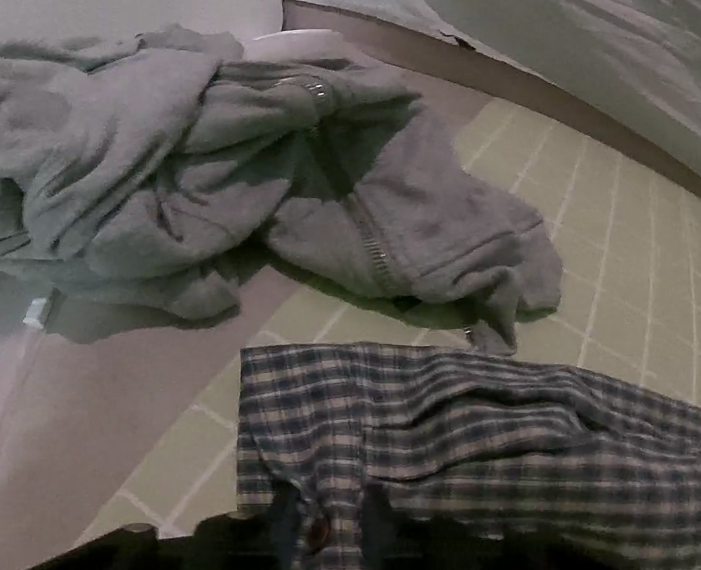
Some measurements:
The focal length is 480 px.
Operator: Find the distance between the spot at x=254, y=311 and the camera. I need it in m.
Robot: 0.22
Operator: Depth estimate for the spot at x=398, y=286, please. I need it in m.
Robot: 0.22
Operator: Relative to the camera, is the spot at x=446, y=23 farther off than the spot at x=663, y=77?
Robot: Yes.
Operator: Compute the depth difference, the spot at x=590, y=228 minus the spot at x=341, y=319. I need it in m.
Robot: 0.09
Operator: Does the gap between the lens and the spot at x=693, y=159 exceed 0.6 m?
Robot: No.
